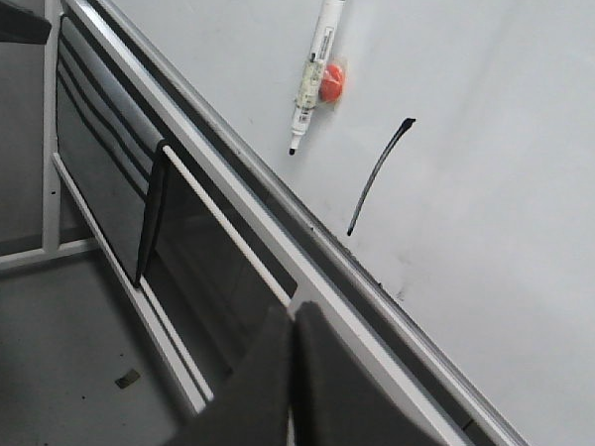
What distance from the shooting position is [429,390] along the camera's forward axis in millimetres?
379

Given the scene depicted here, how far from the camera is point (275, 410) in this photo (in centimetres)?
7.2

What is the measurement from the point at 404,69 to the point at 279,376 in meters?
0.288

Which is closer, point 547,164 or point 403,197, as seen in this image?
point 547,164

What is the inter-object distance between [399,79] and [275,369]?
0.287m

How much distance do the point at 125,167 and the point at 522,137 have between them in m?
0.593

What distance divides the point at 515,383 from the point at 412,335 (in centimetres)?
7.8

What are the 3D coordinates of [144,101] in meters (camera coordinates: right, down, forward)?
(-0.209, -0.166, 0.662)

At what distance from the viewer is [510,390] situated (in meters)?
0.317

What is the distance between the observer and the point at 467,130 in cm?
30.1

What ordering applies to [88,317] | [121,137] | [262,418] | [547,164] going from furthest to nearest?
[88,317] > [121,137] > [547,164] > [262,418]

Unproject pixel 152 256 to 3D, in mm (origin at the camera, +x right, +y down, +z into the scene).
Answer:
(-231, 53, 774)

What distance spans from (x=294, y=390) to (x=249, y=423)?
0.095 feet

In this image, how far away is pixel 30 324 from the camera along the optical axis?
1162mm

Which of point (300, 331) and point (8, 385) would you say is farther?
point (8, 385)

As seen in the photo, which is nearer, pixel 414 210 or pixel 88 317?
pixel 414 210

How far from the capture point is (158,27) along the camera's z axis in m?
0.581

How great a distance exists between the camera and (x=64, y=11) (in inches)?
31.99

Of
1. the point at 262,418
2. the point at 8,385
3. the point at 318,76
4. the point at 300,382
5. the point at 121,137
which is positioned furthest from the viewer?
the point at 8,385

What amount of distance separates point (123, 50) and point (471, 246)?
0.555m

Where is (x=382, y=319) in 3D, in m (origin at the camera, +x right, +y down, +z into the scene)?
(0.068, 0.078, 0.394)

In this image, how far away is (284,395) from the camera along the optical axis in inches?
3.00

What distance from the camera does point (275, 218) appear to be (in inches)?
19.19
